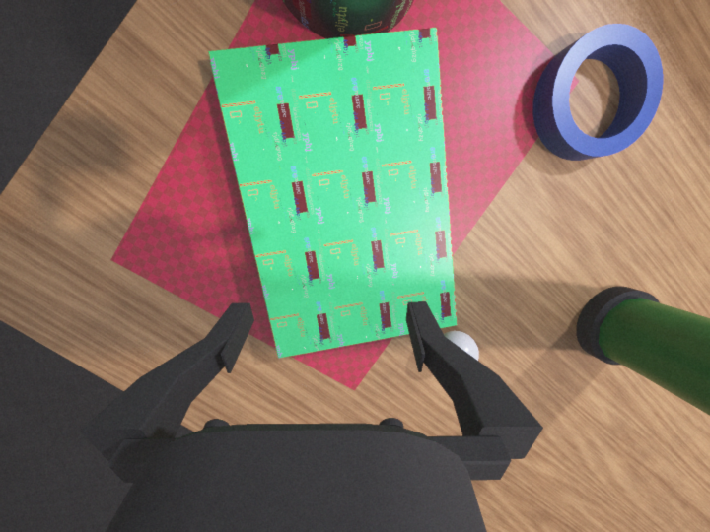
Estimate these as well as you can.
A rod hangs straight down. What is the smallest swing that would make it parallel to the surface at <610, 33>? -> 90°
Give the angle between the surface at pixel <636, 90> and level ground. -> 90°
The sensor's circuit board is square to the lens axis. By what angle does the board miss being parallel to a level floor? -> 13°
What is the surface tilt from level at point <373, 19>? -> 89°
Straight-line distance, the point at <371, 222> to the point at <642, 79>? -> 28.0 centimetres
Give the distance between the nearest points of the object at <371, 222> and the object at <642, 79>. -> 10.3 centimetres
